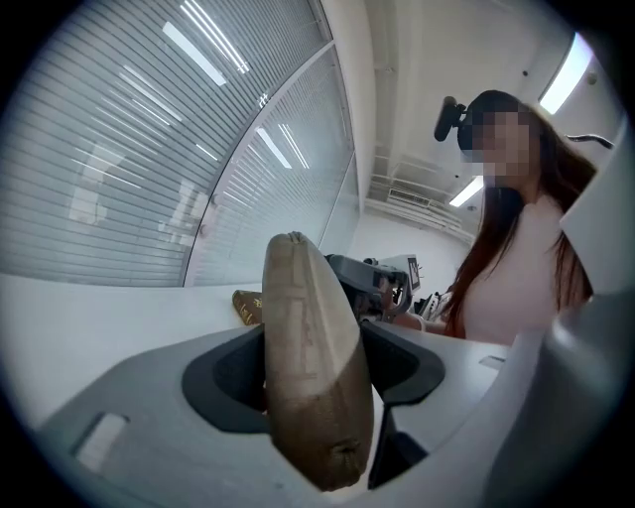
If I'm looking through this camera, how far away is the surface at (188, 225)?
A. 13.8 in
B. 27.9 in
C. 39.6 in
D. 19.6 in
A
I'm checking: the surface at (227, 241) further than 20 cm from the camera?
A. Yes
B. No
A
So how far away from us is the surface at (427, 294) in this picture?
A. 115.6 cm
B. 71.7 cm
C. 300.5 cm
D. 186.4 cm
C
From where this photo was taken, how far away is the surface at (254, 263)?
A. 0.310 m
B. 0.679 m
B
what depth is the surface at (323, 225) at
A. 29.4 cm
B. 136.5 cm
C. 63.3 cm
B
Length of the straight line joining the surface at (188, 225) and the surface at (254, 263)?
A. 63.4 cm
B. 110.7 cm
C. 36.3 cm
C
